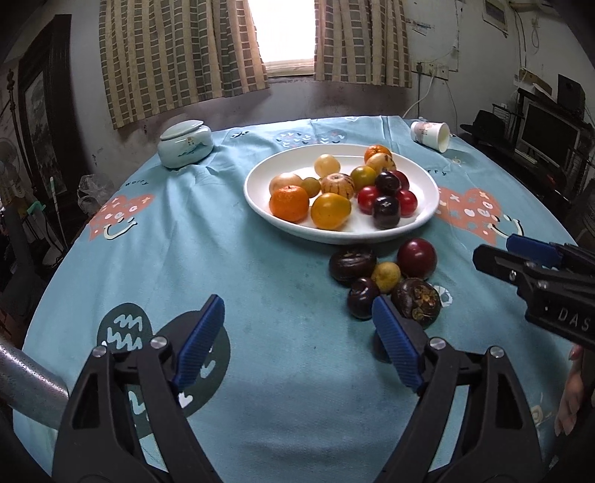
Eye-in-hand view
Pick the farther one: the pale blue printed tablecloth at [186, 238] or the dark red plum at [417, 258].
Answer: The pale blue printed tablecloth, I'd say.
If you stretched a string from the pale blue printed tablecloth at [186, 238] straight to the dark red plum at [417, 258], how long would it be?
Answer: It's about 10.0 inches.
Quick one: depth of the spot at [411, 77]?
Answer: The spot at [411, 77] sits about 30.6 inches away.
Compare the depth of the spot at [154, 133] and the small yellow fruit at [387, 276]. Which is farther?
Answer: The spot at [154, 133], I'd say.
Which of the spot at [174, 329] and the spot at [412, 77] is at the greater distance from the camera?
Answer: That would be the spot at [412, 77].
